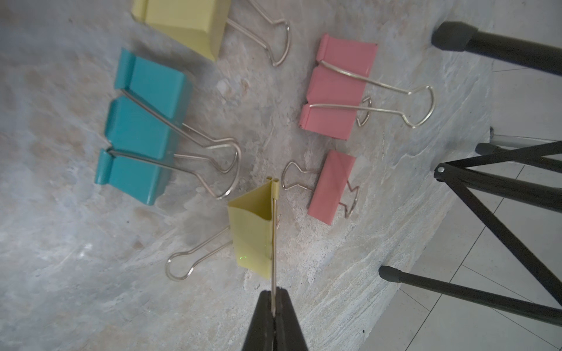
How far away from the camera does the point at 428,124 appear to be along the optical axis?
0.221 meters

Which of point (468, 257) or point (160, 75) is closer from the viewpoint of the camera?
point (160, 75)

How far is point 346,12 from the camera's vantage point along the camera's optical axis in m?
0.125

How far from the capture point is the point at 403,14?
0.491 ft

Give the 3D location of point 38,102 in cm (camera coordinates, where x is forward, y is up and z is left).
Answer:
(7.2, 2.9, 8.6)

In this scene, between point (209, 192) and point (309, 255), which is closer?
point (209, 192)

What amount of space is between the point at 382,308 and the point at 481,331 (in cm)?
14.5

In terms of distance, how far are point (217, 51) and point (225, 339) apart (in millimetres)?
192

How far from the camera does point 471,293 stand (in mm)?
209

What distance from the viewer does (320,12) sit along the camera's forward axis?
11.6 cm

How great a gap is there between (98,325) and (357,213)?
0.702 ft

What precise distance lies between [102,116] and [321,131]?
4.45 inches

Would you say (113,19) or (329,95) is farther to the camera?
(329,95)

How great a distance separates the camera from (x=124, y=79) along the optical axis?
0.250 feet

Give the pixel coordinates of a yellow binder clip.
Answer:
[252, 234]

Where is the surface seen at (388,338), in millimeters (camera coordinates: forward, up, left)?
(367, -265, -218)

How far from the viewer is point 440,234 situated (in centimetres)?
37.6

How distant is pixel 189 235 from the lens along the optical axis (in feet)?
0.391
